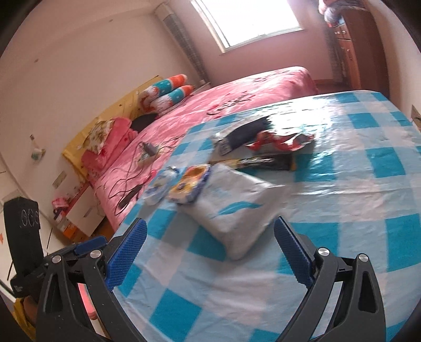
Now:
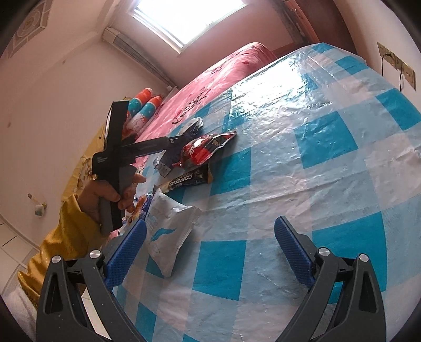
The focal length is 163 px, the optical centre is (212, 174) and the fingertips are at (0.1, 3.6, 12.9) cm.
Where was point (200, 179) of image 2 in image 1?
[281, 165]
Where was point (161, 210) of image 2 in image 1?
[235, 183]
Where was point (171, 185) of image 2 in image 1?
[242, 163]
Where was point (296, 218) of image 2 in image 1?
[374, 209]
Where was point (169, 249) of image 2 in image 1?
[250, 226]
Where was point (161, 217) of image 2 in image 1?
[237, 190]
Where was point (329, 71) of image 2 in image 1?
[386, 118]
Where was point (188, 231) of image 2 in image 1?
[276, 210]
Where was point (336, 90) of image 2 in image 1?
[392, 132]
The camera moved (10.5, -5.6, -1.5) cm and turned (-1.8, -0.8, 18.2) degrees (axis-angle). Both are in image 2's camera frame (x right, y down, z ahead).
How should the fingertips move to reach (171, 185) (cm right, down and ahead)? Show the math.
In image 1: (242, 163)
Lens distortion: small
Corrected for the turn = (242, 163) rotated by (1.8, 0.8, -18.2) degrees = (239, 149)
Parallax in x = 239 − 171 = 68 px
Pixels from centre = 239 − 212 = 27 px
Depth = (focal length × move right − pixels from centre × move ahead) / parallax = (163 × 10.5 − 27 × (-1.5)) / 68 = (1711.5 − (-40.5)) / 68 = 1752 / 68 = 25.8 cm
Right of the camera ≈ -6.6 cm
Down from the camera ≈ 1.9 cm
Offset = (right, down, depth) − fingertips = (-6.6, 1.9, 25.8) − (0.1, 3.6, 12.9) = (-6.7, -1.7, 12.9) cm
Between the fingers? no
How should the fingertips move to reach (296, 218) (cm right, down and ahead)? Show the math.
In image 1: (374, 209)
Lens distortion: too large to triangulate
Depth ≈ 11.1 cm
Right of the camera ≈ 6.6 cm
Down from the camera ≈ 3.5 cm
Offset = (right, down, depth) − fingertips = (6.6, 3.5, 11.1) − (0.1, 3.6, 12.9) = (6.5, -0.1, -1.8) cm
Between the fingers? no
